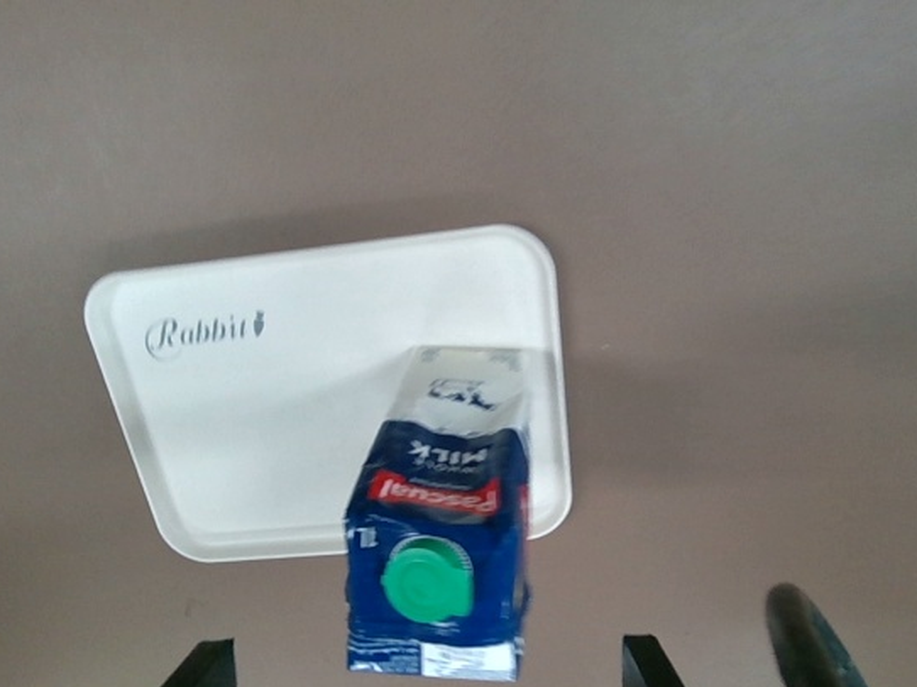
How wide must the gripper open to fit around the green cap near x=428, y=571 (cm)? 3.5 centimeters.
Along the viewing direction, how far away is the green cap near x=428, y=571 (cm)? 24.8 centimeters.
